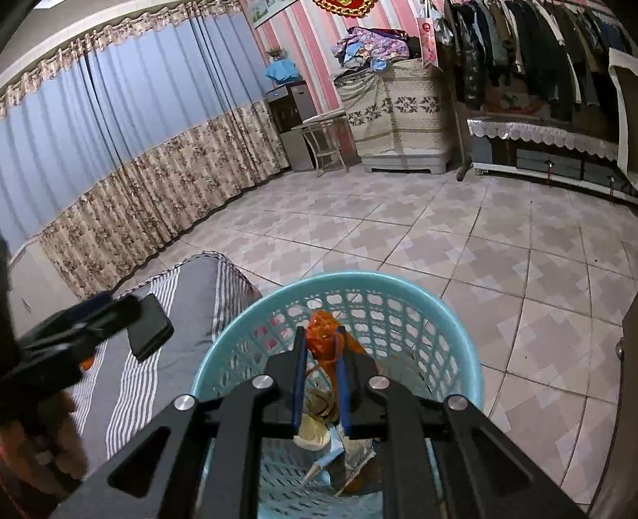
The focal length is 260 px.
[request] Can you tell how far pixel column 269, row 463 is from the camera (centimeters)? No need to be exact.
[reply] 22 cm
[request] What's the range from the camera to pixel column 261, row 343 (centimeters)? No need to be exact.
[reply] 28 cm
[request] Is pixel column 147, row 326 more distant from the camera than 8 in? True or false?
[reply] true
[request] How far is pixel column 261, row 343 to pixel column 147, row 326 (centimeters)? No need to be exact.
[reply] 20 cm
